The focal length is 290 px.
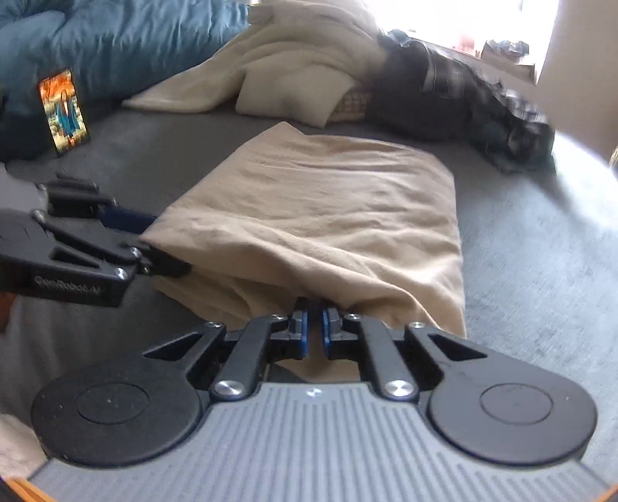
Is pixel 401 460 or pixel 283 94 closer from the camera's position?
pixel 401 460

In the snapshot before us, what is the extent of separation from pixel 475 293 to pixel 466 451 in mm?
216

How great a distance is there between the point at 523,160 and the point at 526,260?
256 millimetres

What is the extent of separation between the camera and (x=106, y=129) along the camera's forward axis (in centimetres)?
46.0

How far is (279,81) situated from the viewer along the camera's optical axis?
395mm

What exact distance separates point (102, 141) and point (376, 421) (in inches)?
23.84

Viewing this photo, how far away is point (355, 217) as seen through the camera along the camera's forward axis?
212 mm

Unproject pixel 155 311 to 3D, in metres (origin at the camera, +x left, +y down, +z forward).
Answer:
(0.121, 0.053, 0.195)

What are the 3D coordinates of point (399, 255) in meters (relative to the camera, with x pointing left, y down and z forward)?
(-0.056, 0.008, 0.184)

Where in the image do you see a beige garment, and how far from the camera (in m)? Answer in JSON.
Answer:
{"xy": [328, 209], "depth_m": 0.221}

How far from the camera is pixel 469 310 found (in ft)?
0.689

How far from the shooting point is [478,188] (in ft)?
1.107

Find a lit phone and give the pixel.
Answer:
(64, 112)

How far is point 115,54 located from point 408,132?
56.3 cm

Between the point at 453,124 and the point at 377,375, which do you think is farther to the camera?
the point at 453,124

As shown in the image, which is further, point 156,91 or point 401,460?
point 156,91

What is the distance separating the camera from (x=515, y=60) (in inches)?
43.09

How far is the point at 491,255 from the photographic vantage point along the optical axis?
25.4 centimetres

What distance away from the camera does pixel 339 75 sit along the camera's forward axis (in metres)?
0.407

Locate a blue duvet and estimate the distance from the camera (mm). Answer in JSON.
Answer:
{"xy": [116, 39], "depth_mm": 360}
